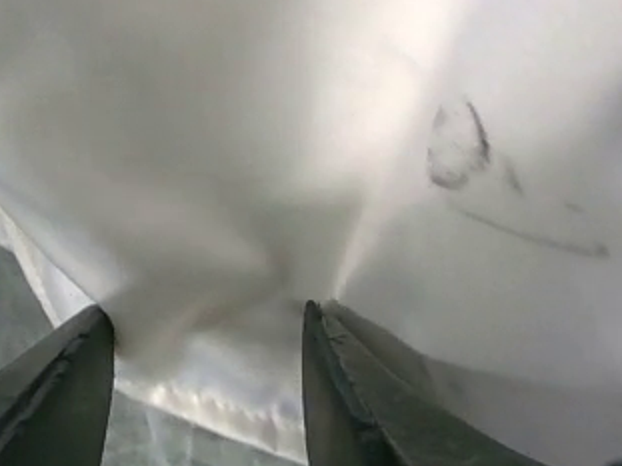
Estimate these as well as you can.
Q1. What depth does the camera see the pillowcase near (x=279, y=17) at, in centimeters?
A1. The depth is 13.2 cm.

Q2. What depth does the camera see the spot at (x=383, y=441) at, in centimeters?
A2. The depth is 8.6 cm.

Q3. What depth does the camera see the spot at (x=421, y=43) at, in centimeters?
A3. The depth is 12.1 cm.

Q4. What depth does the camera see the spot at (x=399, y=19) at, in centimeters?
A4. The depth is 12.3 cm.

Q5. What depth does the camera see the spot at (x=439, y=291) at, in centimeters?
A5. The depth is 12.9 cm.

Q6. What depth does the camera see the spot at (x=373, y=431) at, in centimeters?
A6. The depth is 8.8 cm.

